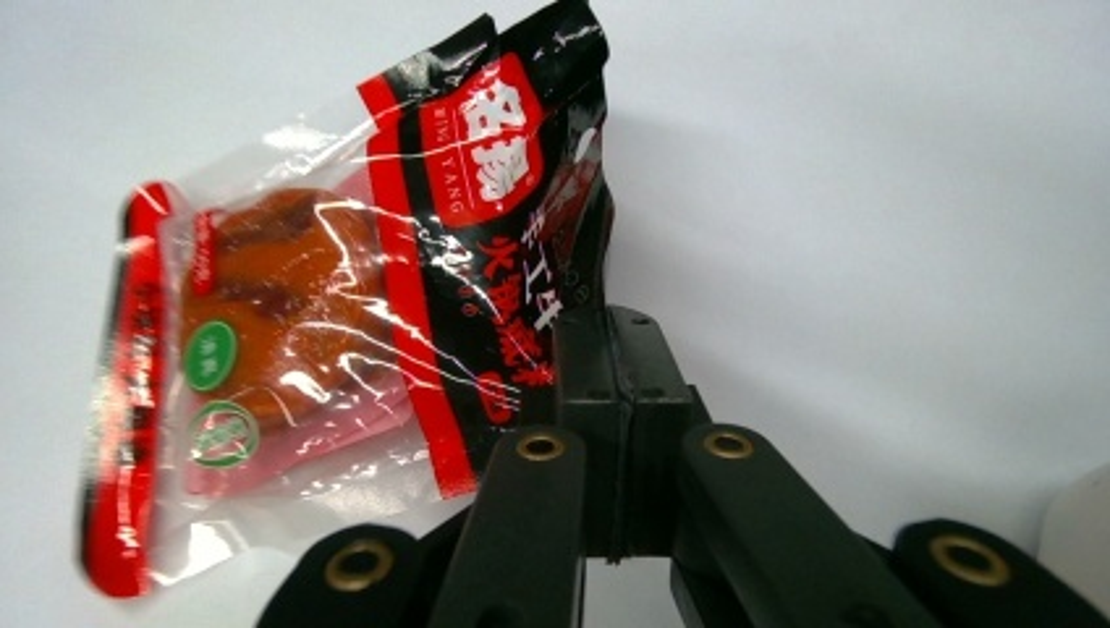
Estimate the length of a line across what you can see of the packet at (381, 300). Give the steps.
Actual size ≈ 13.4 cm
Edge pixels: (88, 447), (606, 188)
Size in the image = √((606 − 88)² + (447 − 188)²) = 579 px
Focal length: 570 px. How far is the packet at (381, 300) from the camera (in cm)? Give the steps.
Distance from the camera = focal length × actual size ÷ size in the image = 570 × 13.4 ÷ 579 = 13.2 cm
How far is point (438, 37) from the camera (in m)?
0.210
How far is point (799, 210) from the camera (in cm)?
16.3
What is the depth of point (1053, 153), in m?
0.165
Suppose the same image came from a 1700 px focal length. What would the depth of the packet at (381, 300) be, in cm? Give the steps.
Distance from the camera = focal length × actual size ÷ size in the image = 1700 × 13.4 ÷ 579 = 39.3 cm
